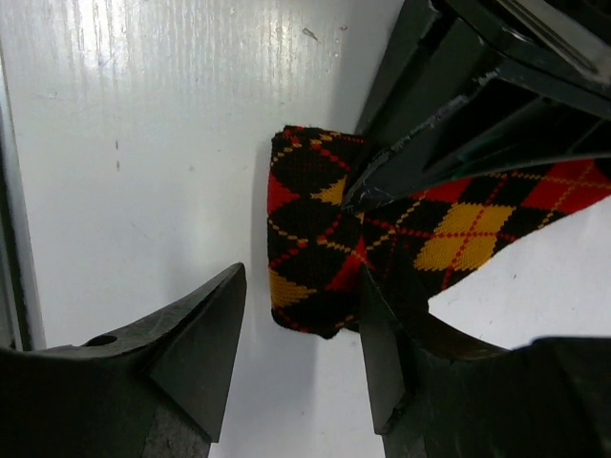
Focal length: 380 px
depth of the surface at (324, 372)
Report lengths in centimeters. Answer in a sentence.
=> The surface at (324, 372) sits 19.2 cm from the camera.
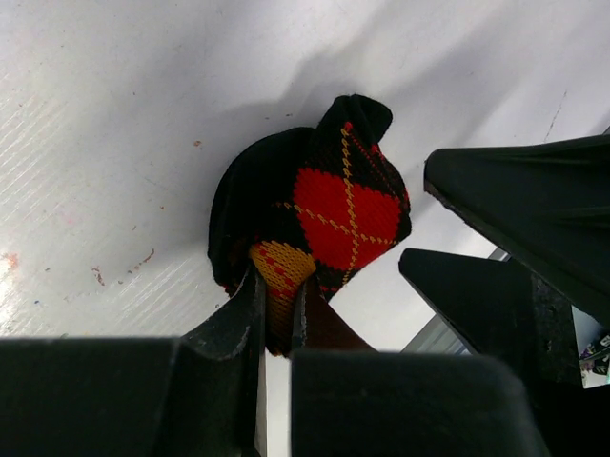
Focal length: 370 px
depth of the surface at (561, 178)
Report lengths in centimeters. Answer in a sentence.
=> The surface at (561, 178) sits 10.8 cm from the camera.
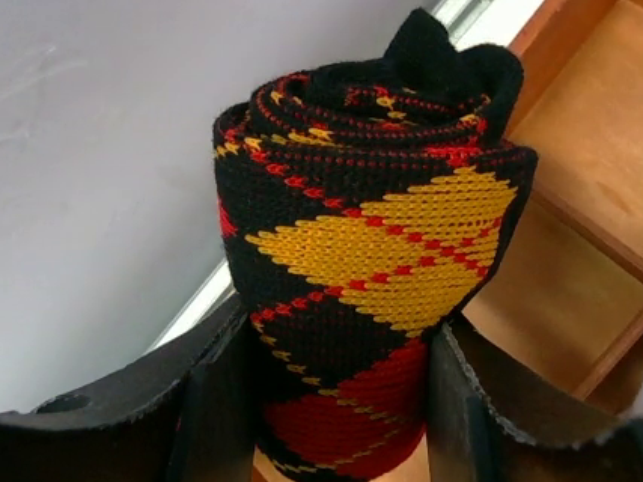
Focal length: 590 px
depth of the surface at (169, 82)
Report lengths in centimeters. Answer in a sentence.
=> The surface at (169, 82) sits 23.3 cm from the camera.
